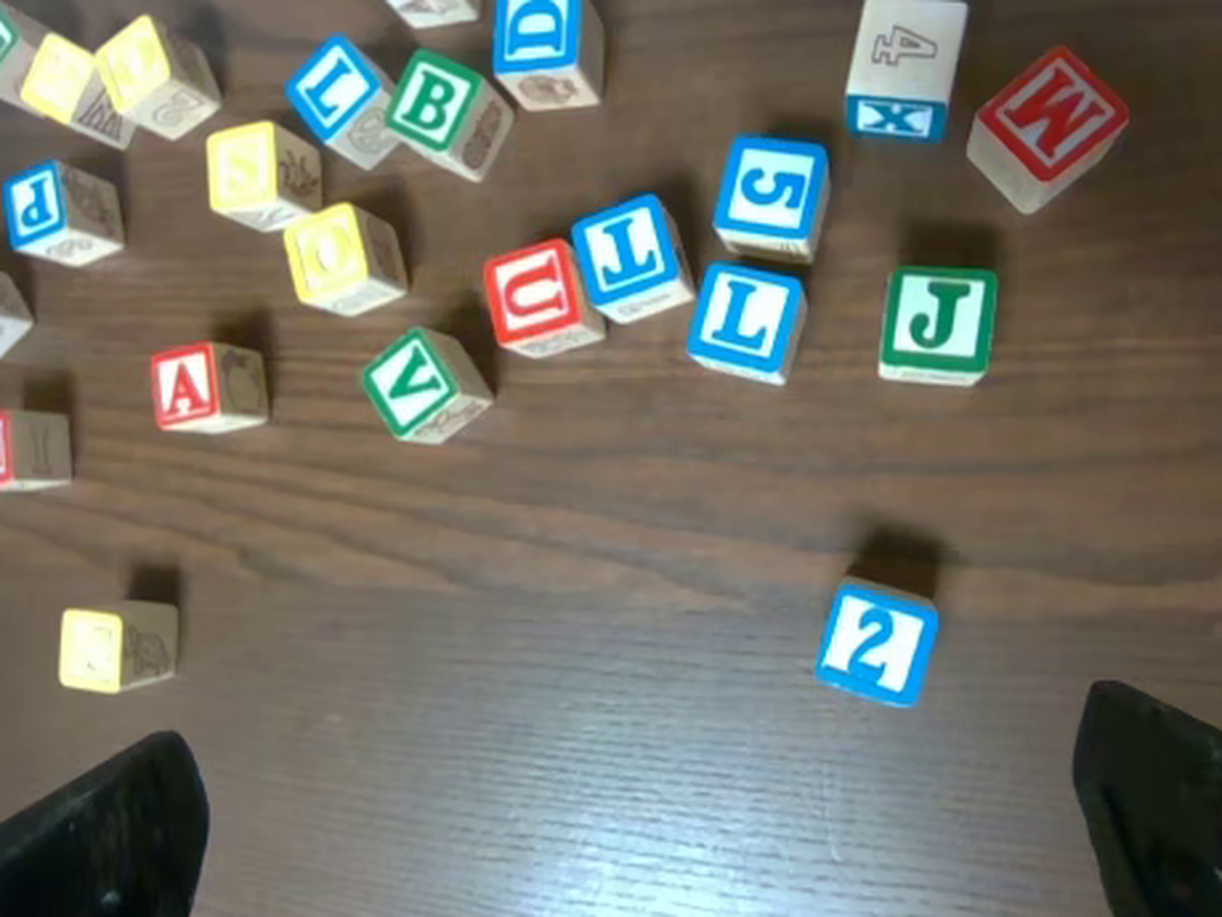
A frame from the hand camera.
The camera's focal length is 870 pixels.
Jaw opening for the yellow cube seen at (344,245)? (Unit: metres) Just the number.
0.039
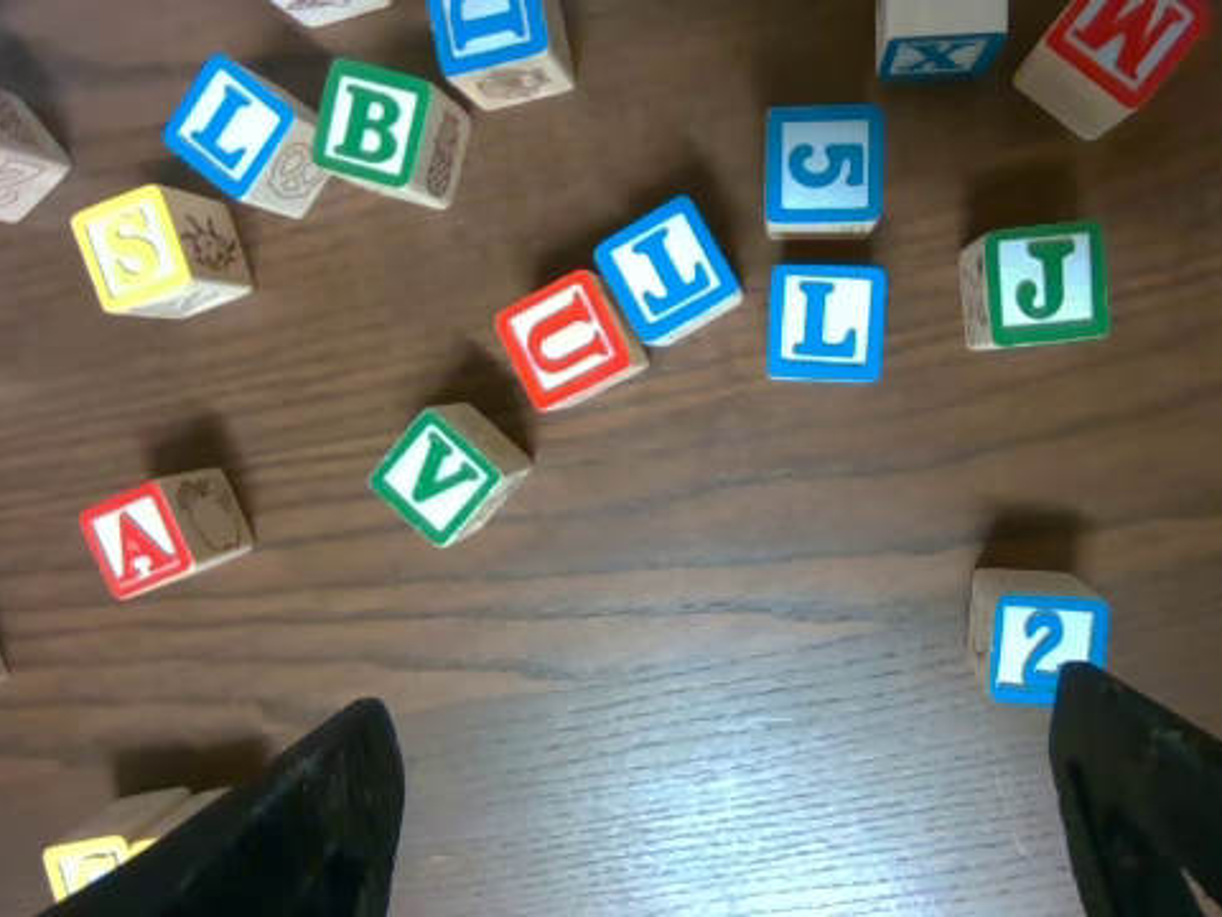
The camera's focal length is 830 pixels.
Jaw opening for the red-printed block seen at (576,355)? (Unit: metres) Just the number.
0.032
